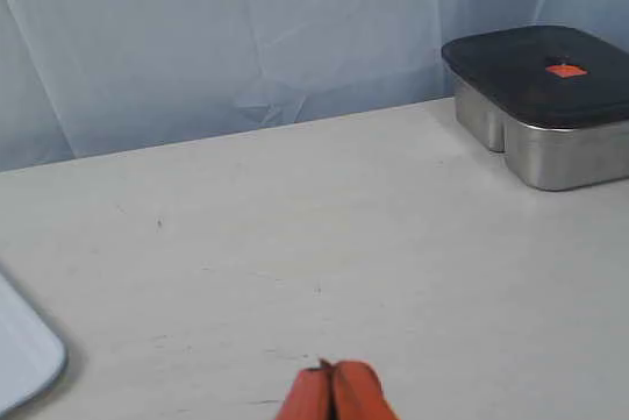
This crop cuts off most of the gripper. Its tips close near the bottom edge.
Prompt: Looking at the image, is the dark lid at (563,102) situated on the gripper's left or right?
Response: right

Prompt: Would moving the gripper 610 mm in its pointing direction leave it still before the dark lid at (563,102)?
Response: nope

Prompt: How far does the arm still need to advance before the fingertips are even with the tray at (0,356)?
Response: 242 mm

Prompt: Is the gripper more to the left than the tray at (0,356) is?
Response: nope

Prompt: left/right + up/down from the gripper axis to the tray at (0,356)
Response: 220 mm to the left, 126 mm down

